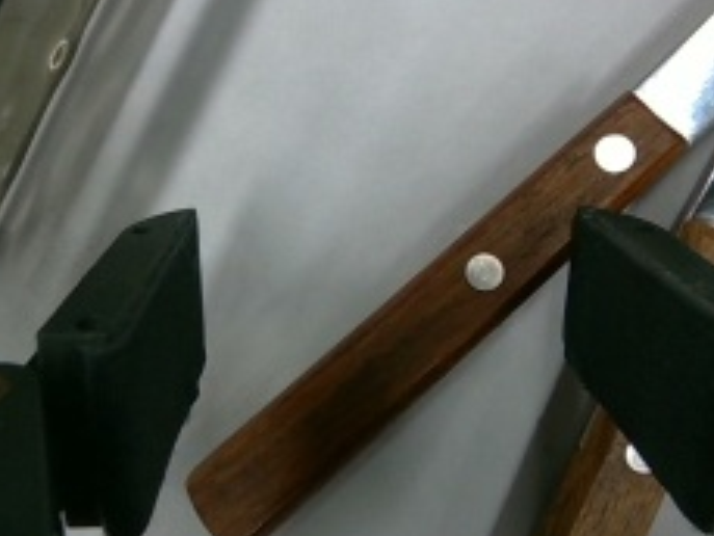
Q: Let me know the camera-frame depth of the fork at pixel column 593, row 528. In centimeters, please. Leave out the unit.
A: 10.8
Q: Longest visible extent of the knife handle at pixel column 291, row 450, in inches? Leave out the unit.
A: 3.9
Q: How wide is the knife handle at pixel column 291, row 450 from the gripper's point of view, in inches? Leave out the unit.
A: 0.6
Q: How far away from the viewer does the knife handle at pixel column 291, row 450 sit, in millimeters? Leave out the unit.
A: 112
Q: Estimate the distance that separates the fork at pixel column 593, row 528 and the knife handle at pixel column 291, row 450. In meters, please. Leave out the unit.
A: 0.050
